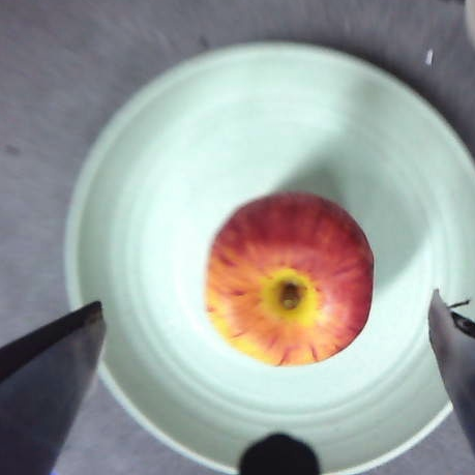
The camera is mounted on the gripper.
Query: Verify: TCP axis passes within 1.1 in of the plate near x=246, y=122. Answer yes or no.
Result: no
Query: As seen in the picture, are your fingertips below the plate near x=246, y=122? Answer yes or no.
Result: Yes.
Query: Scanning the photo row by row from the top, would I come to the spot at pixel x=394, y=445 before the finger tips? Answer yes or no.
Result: No.
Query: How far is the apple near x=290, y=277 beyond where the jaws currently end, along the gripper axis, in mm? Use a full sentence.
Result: To be level with the apple near x=290, y=277, the gripper must still advance 36 mm.
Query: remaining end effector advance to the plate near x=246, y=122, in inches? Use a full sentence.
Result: The fingertips would draw level with the plate near x=246, y=122 after a forward move of 4.5 in.
